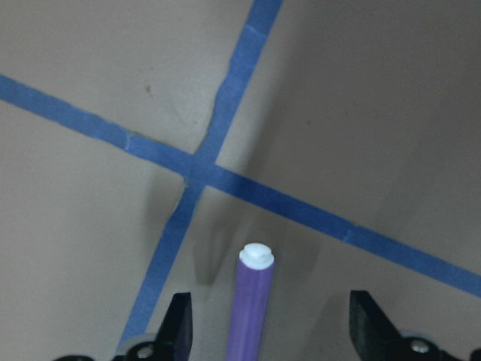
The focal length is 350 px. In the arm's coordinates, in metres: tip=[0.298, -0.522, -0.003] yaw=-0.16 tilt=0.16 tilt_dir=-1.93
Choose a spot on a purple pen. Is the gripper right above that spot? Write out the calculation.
Purple pen: pixel (254, 274)
Going straight down, the gripper lands at: (269, 306)
Gap right in the image ≈ -0.006 m
Gap up in the image ≈ 0.021 m
Image right, in the arm's axes = (cos(yaw), sin(yaw)) = (cos(-0.16), sin(-0.16)) = (0.987, -0.159)
Image up, in the arm's axes = (-sin(yaw), cos(yaw)) = (0.159, 0.987)
Move = gap right × image right + gap up × image up = -0.006 × (0.987, -0.159) + 0.021 × (0.159, 0.987) = (-0.003, 0.022) m
Goal = tip + move = (0.298, -0.522) + (-0.003, 0.022) = (0.295, -0.500) m
Length of the move = √((-0.003)² + 0.022²) = 0.022 m
Lined up (within 0.02 m)? 0.022 ≥ 0.02, so no
